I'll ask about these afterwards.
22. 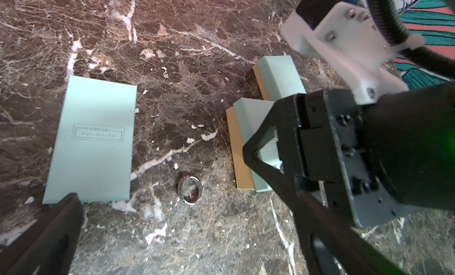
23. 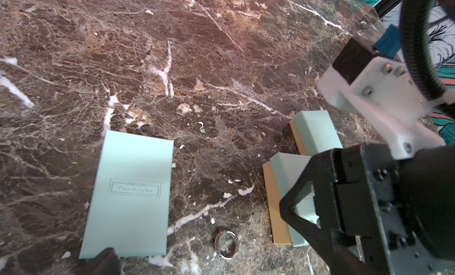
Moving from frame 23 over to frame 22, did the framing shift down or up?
down

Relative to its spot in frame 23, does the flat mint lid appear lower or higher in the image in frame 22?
higher

